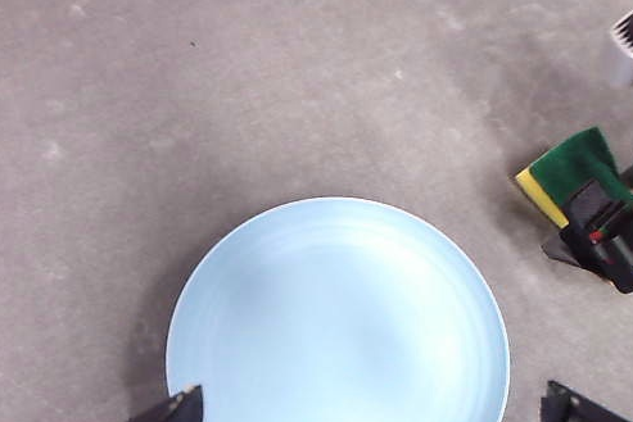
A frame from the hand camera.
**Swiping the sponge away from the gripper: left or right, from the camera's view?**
Right

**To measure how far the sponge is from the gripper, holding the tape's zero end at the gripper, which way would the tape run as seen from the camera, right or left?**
Right

